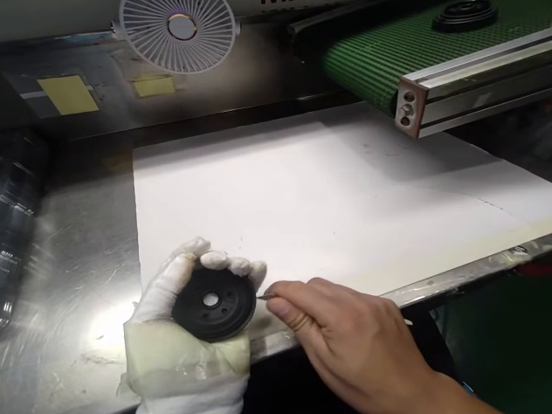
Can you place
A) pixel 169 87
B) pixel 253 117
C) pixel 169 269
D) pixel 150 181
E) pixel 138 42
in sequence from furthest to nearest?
pixel 253 117 → pixel 169 87 → pixel 150 181 → pixel 138 42 → pixel 169 269

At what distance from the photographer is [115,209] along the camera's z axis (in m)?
0.396

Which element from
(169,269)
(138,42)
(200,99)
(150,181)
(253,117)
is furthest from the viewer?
(253,117)

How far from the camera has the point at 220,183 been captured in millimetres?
423

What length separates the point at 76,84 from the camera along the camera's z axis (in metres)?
0.432

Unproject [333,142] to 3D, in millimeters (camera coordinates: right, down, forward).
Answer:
(104, -155, 487)

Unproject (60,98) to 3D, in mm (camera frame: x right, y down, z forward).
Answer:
(-393, -260, 440)

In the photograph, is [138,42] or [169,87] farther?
[169,87]

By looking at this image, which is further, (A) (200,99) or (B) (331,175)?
(A) (200,99)

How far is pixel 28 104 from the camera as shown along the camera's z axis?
0.433m

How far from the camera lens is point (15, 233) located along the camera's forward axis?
0.345 meters

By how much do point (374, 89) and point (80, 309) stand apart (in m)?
0.453

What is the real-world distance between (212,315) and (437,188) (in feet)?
1.189

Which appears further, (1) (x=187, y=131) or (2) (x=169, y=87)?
(1) (x=187, y=131)

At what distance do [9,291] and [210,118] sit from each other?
527mm

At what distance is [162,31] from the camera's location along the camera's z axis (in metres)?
0.301

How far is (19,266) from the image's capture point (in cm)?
33.1

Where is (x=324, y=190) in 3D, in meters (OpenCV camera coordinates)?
(0.071, -0.035, 0.407)

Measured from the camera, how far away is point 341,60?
1.101ft

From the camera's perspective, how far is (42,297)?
1.019 ft

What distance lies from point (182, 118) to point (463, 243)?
590 mm

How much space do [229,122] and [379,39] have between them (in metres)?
0.392

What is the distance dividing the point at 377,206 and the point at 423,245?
81 millimetres
